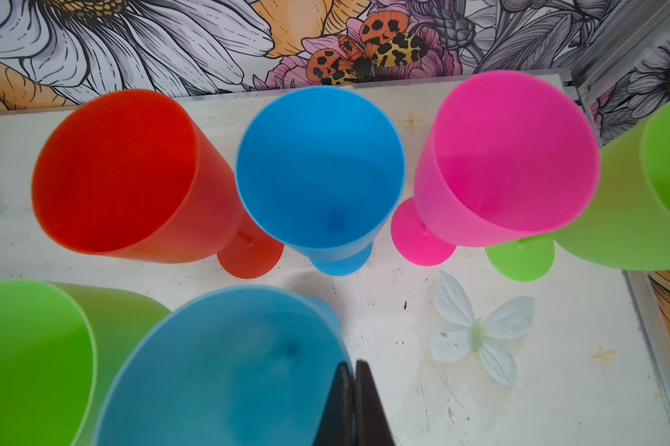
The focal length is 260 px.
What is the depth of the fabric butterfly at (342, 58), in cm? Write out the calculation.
Physical span ≈ 12.9 cm
Edge pixels: (306, 73), (406, 32)
Span in pixels = √((406 - 306)² + (73 - 32)²) = 108 px
Depth = focal length · physical span / span in pixels = 260 · 12.9 / 108 = 31.1 cm
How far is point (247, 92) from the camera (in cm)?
35.2
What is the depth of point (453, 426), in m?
0.24
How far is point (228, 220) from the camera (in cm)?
16.6
